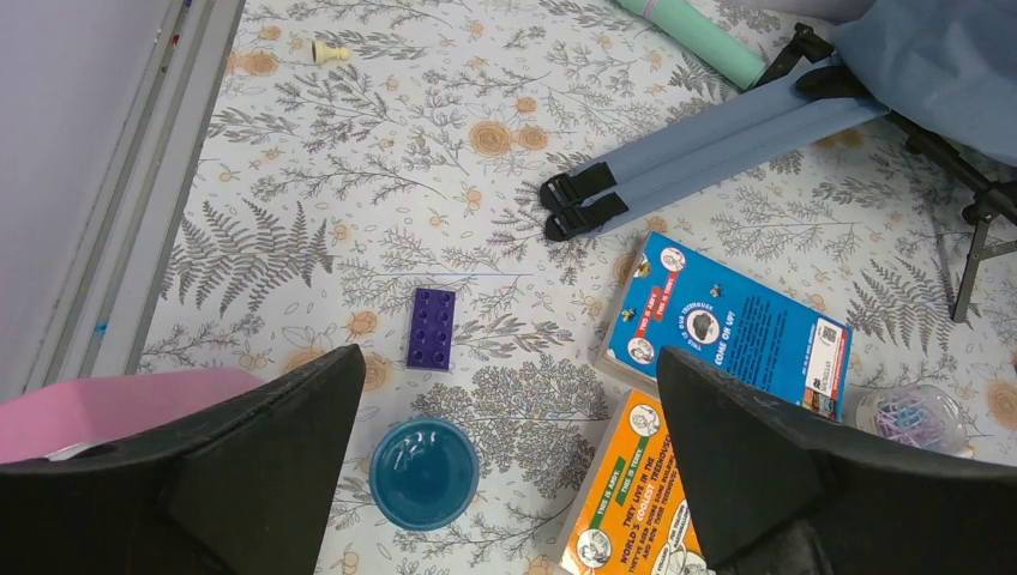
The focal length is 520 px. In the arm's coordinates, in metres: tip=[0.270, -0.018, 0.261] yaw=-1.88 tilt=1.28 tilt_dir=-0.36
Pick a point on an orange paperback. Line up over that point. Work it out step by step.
Orange paperback: pixel (630, 532)
Where the gripper would land: (458, 439)
Error right in the image ≈ 0.114 m
Error up in the image ≈ -0.053 m
Image right, in the arm's axes = (cos(yaw), sin(yaw)) = (cos(-1.88), sin(-1.88)) = (-0.304, -0.953)
Image up, in the arm's axes = (-sin(yaw), cos(yaw)) = (0.953, -0.304)
Move = error right × image right + error up × image up = 0.114 × (-0.304, -0.953) + (-0.053) × (0.953, -0.304) = (-0.085, -0.093) m
Goal = tip + move = (0.270, -0.018) + (-0.085, -0.093) = (0.185, -0.111) m
Length of the move = √((-0.085)² + (-0.093)²) = 0.126 m
Already lined up (within 0.02 m)? 0.126 ≥ 0.02, so no
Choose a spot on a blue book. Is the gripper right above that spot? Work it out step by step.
Blue book: pixel (693, 306)
Where the gripper would land: (458, 439)
Error right in the image ≈ 0.192 m
Error up in the image ≈ 0.117 m
Image right, in the arm's axes = (cos(yaw), sin(yaw)) = (cos(-1.88), sin(-1.88)) = (-0.304, -0.953)
Image up, in the arm's axes = (-sin(yaw), cos(yaw)) = (0.953, -0.304)
Move = error right × image right + error up × image up = 0.192 × (-0.304, -0.953) + 0.117 × (0.953, -0.304) = (0.053, -0.219) m
Goal = tip + move = (0.270, -0.018) + (0.053, -0.219) = (0.323, -0.237) m
Length of the move = √(0.053² + (-0.219)²) = 0.225 m
Lined up (within 0.02 m)? 0.225 ≥ 0.02, so no
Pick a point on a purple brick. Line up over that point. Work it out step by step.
Purple brick: pixel (428, 353)
Where the gripper would land: (458, 439)
Error right in the image ≈ -0.021 m
Error up in the image ≈ 0.070 m
Image right, in the arm's axes = (cos(yaw), sin(yaw)) = (cos(-1.88), sin(-1.88)) = (-0.304, -0.953)
Image up, in the arm's axes = (-sin(yaw), cos(yaw)) = (0.953, -0.304)
Move = error right × image right + error up × image up = -0.021 × (-0.304, -0.953) + 0.070 × (0.953, -0.304) = (0.073, -0.001) m
Goal = tip + move = (0.270, -0.018) + (0.073, -0.001) = (0.343, -0.019) m
Length of the move = √(0.073² + (-0.001)²) = 0.073 m
Already lined up (within 0.02 m)? 0.073 ≥ 0.02, so no
